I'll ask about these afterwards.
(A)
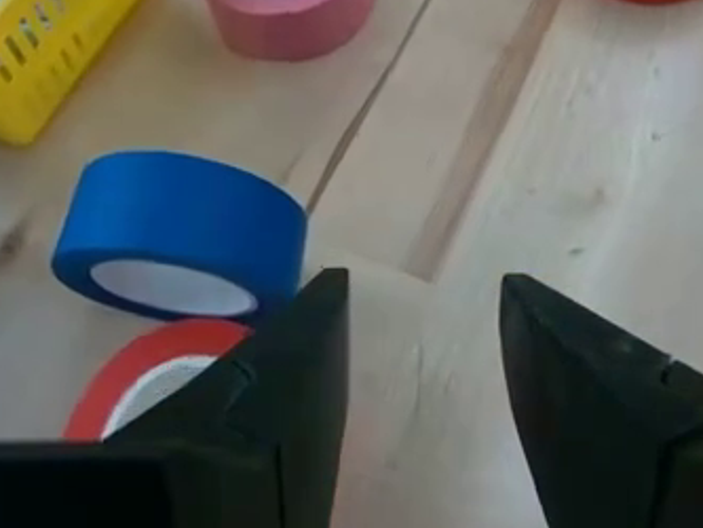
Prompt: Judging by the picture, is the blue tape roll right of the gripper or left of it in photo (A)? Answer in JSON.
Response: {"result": "left"}

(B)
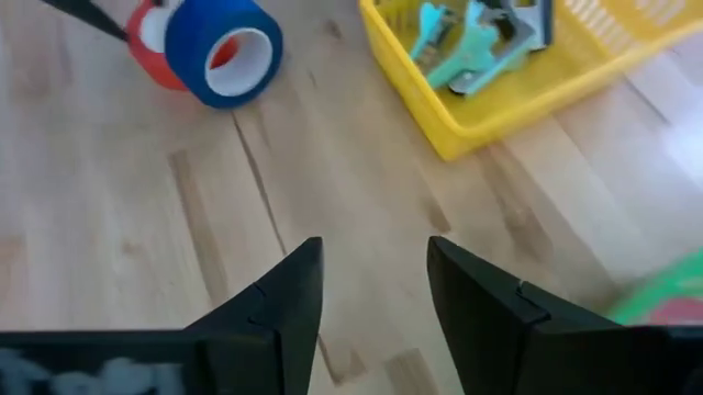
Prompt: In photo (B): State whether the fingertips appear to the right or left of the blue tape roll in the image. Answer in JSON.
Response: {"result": "right"}

